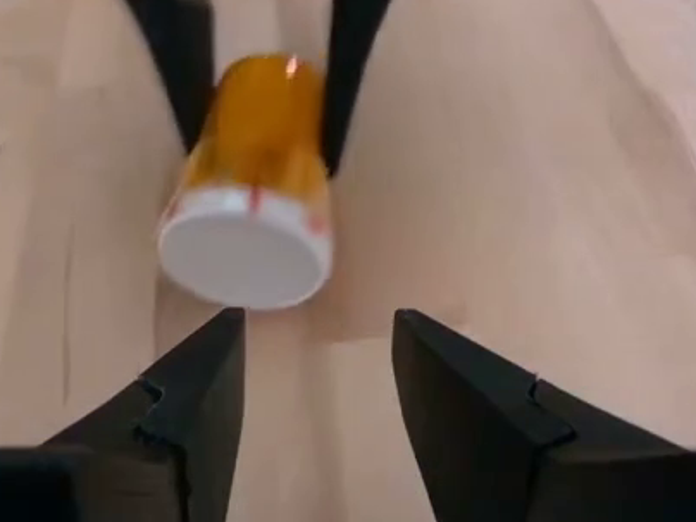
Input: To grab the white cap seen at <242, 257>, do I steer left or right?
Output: Left
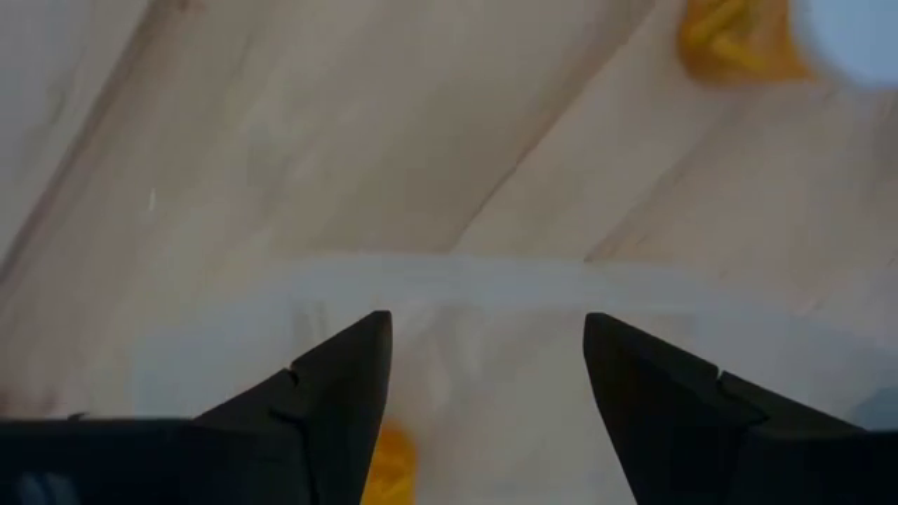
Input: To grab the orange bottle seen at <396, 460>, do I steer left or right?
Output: Left
